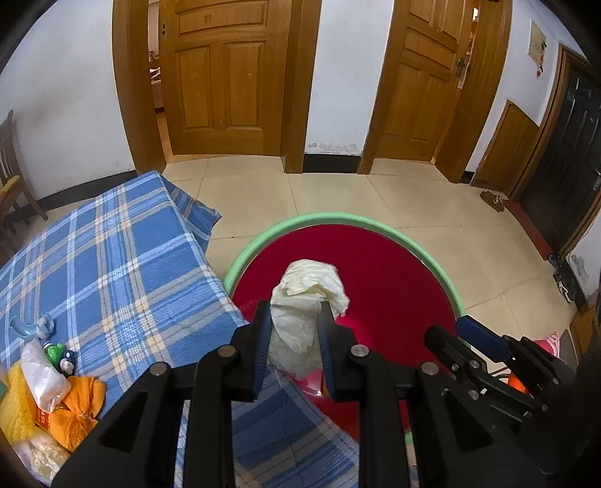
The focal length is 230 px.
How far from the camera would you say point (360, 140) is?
119.7cm

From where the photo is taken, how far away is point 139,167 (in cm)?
103.9

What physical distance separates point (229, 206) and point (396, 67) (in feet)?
3.771

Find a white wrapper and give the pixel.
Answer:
(41, 375)

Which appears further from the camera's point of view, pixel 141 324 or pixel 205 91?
pixel 205 91

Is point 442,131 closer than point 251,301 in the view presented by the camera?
No

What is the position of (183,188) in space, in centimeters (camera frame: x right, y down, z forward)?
(-64.2, -33.5, 115.0)

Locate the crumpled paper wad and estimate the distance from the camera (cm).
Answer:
(308, 293), 11.8 cm

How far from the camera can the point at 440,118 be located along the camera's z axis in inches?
53.47

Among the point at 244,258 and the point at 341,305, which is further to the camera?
the point at 244,258

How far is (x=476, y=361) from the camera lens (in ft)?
0.300

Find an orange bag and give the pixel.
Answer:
(79, 409)

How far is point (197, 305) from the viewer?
16.0cm

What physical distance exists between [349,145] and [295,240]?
116.4 centimetres

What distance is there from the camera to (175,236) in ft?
0.669

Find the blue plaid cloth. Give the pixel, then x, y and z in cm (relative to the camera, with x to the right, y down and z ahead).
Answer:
(113, 255), at (-18.7, 0.7, 17.9)

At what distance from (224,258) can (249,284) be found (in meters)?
0.702

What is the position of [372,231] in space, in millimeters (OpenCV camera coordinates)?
(87, -19, 259)

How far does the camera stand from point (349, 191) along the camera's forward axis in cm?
123.4

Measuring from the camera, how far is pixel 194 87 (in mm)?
1038

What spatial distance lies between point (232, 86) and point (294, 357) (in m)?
1.421
